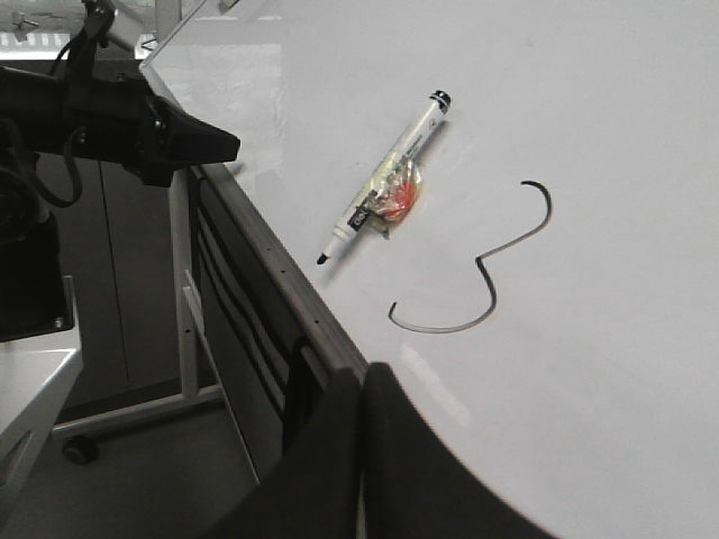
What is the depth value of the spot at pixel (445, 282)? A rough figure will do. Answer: 309mm
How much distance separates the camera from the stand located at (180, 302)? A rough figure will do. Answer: 1119mm
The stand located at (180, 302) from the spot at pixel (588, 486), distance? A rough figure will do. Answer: 1012mm
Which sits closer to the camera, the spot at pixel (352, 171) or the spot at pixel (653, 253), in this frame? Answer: the spot at pixel (653, 253)
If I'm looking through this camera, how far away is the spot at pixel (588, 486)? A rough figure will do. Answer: 217mm
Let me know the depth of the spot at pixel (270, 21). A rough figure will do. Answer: 645mm
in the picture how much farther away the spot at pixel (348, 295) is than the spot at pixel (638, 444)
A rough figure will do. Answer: 134mm
